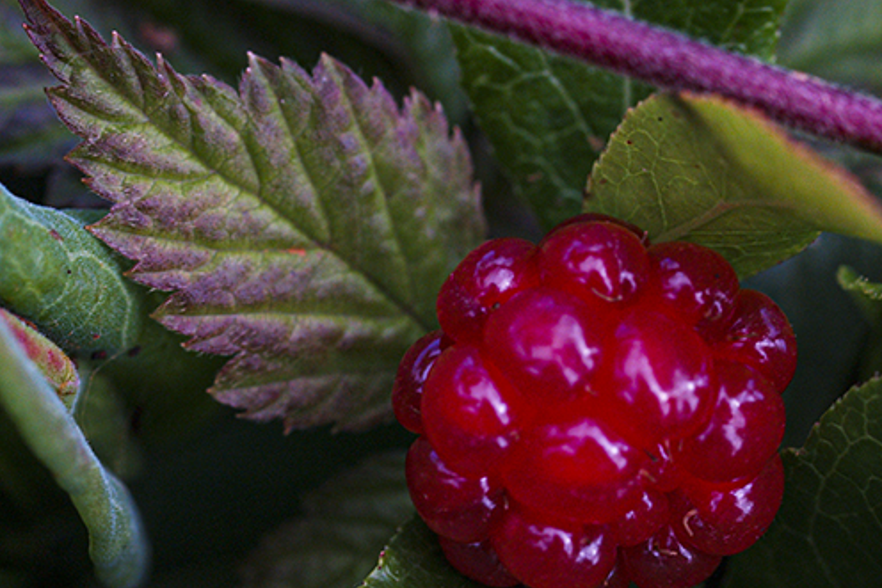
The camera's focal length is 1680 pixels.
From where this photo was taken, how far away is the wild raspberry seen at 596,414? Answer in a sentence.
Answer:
It's roughly 60 millimeters from the lens.
